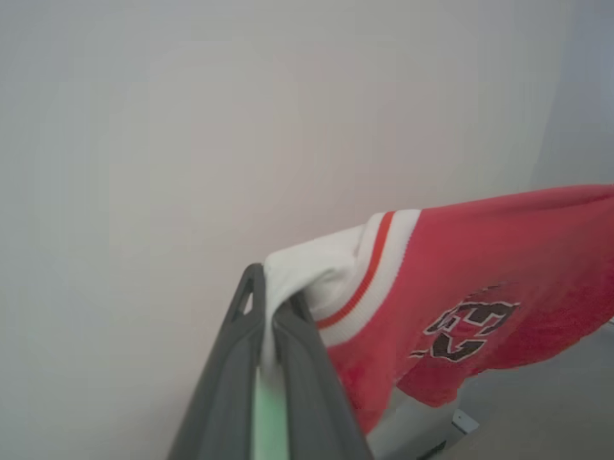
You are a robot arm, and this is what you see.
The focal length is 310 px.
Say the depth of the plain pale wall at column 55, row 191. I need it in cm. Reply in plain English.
In this image, the depth of the plain pale wall at column 55, row 191 is roughly 20.1 cm.
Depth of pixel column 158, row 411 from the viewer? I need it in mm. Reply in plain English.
The distance between the lens and pixel column 158, row 411 is 289 mm.
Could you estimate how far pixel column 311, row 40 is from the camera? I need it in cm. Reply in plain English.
Pixel column 311, row 40 has a depth from the camera of 26.8 cm.
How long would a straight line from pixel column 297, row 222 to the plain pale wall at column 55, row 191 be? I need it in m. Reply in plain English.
The plain pale wall at column 55, row 191 lies at a distance from pixel column 297, row 222 of about 0.200 m.
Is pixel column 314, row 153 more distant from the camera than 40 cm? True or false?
false
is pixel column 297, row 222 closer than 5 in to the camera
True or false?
false
